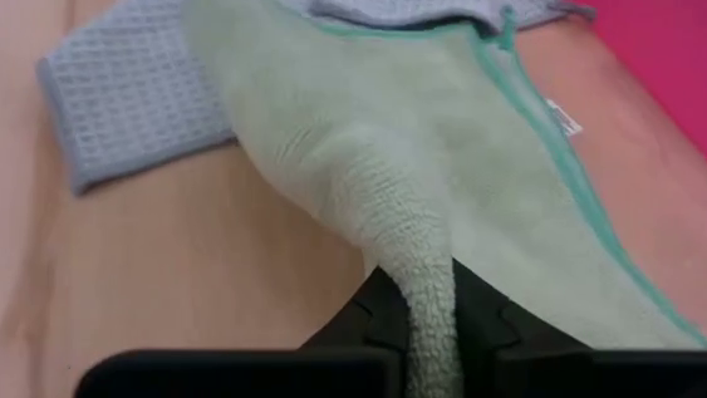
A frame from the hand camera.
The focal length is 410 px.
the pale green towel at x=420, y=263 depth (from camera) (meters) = 0.087
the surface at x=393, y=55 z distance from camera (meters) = 0.223
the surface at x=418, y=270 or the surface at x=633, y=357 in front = surface at x=633, y=357
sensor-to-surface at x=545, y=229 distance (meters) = 0.179
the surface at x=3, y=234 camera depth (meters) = 0.161
